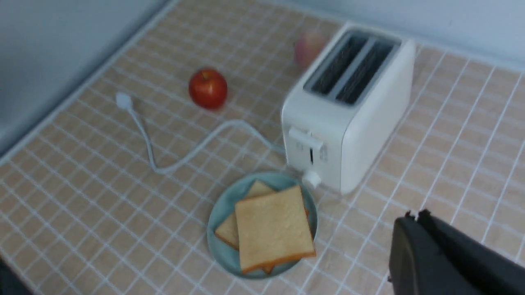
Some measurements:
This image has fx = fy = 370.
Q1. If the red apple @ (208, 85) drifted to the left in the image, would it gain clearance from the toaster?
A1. yes

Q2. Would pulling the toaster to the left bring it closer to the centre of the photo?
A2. yes

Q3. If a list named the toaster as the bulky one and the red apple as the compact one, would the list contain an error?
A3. no

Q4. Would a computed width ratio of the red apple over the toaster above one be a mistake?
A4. yes

